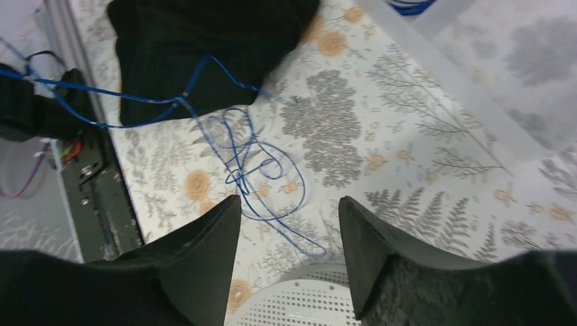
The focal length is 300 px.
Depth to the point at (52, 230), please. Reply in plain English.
In this image, the depth of the point at (52, 230) is roughly 0.488 m.
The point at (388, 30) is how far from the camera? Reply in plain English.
The range from the camera to the point at (388, 30) is 0.305 m.
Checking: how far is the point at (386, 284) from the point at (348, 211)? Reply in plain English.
A string stretched from the point at (386, 284) to the point at (348, 211) would measure 0.050 m.
